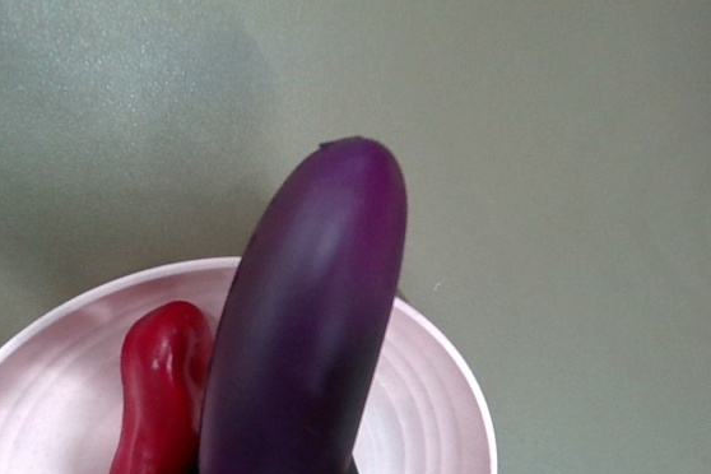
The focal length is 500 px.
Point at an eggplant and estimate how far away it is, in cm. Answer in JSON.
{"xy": [310, 298], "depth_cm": 9.1}
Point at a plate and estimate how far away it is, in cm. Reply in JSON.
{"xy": [24, 441], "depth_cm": 15.8}
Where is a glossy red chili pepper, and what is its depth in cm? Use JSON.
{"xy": [168, 345], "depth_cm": 14.0}
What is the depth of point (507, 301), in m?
0.201
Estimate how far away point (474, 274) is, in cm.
19.4
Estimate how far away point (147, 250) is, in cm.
16.1
